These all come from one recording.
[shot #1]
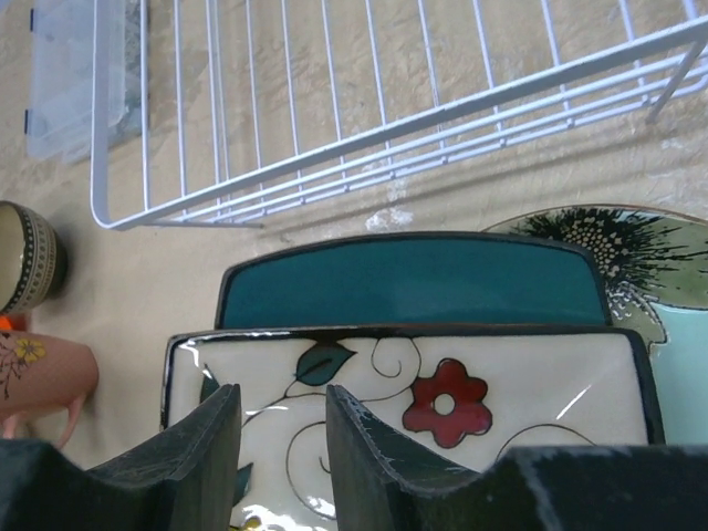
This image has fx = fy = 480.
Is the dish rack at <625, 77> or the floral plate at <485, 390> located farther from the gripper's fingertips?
the dish rack

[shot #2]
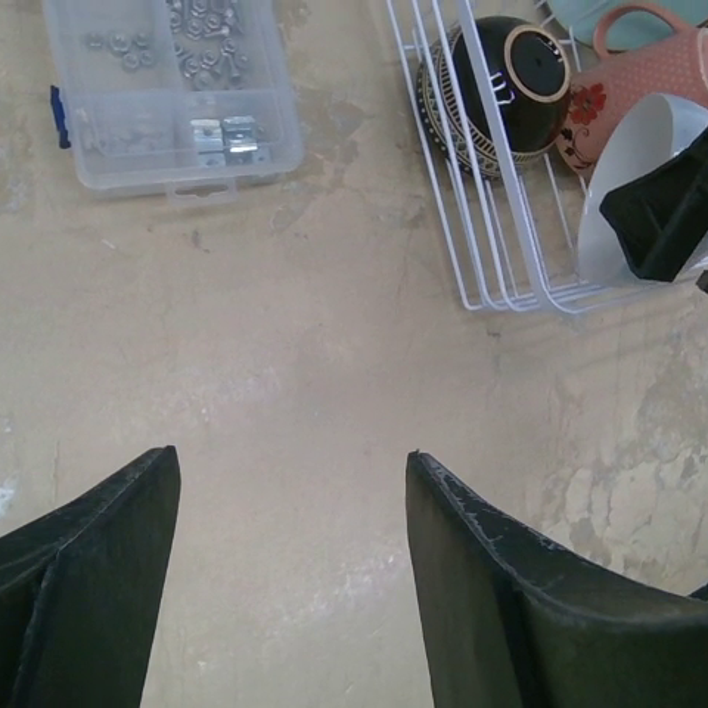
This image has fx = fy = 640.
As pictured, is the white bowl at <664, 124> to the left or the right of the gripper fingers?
right

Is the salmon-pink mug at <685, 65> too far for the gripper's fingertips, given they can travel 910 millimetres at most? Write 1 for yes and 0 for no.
0

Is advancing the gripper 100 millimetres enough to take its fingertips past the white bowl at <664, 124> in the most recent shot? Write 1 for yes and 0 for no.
0

